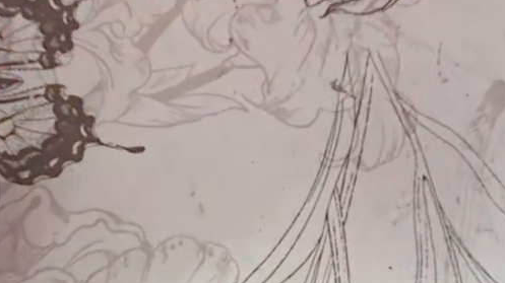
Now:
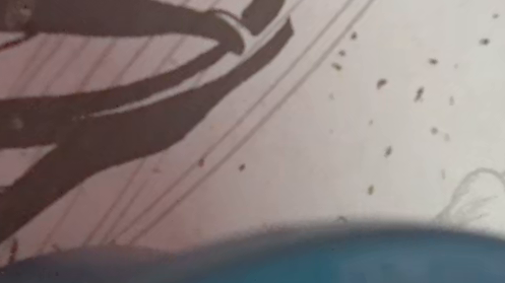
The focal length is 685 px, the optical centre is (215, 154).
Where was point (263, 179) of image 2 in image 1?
out of view
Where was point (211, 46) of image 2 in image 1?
out of view
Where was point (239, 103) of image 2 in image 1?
out of view
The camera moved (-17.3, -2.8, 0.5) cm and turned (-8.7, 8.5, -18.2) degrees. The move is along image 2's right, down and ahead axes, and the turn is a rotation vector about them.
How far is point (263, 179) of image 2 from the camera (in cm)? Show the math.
In image 1: out of view, so can't triangulate
Depth by eye ≈ 11.3 cm
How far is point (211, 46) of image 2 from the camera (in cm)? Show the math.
In image 1: out of view, so can't triangulate
Depth by eye ≈ 10.7 cm
